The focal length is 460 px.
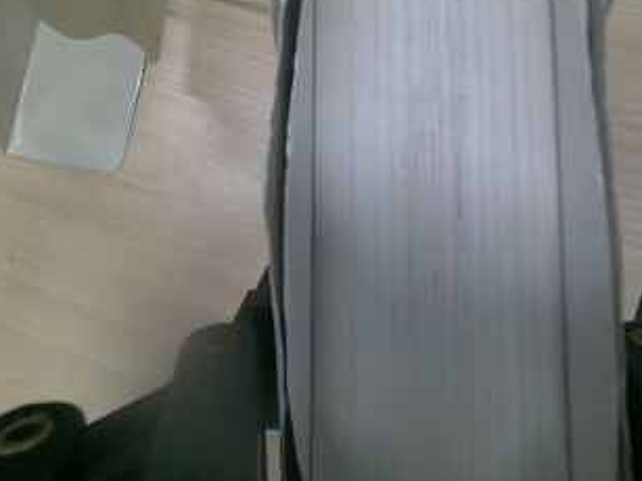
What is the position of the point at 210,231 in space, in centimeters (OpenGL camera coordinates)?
(-7.2, 0.6, -30.8)

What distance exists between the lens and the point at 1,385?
32.3cm

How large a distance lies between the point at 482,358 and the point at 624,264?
0.257 meters

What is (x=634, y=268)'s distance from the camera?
26.2 centimetres

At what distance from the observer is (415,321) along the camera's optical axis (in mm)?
65

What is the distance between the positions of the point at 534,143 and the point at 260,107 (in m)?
0.267

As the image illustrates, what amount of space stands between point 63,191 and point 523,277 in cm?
33.7

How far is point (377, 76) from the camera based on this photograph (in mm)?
67

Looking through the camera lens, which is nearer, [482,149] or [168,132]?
[482,149]

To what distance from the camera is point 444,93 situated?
2.57 inches

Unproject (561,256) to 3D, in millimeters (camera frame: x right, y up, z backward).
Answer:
(34, -2, -61)

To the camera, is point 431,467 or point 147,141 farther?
point 147,141

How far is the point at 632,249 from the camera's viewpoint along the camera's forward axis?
0.862 feet

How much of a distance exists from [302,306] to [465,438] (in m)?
0.030

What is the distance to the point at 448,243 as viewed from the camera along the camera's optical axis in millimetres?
64

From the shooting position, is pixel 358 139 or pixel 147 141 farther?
pixel 147 141

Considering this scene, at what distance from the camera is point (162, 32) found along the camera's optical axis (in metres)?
0.303

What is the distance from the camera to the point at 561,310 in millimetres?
61

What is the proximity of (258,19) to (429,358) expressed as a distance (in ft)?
1.008

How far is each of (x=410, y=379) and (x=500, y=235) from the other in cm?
2.4

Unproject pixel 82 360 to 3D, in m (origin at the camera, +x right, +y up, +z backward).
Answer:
(-0.156, -0.079, -0.315)
